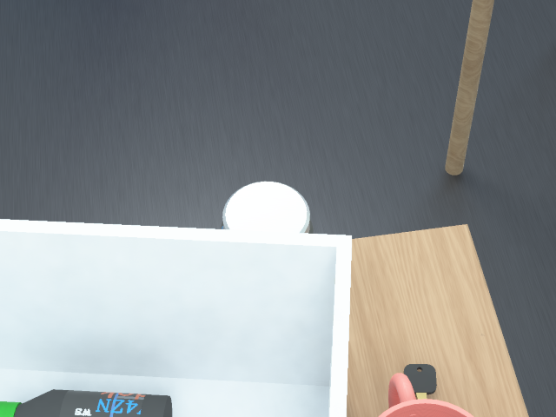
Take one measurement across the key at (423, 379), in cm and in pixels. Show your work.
Actual span ≈ 2.4 cm
Edge pixels: (415, 364), (431, 393)
Apparent span = √((431 - 415)² + (393 - 364)²) = 33 px
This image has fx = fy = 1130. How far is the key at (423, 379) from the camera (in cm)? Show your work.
Distance from the camera = focal length × actual span / apparent span = 1130 × 2.4 / 33 = 82.2 cm
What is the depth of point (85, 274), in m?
0.70
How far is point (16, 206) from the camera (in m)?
1.72
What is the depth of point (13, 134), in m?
1.80
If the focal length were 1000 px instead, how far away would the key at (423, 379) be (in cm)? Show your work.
Distance from the camera = focal length × actual span / apparent span = 1000 × 2.4 / 33 = 72.7 cm
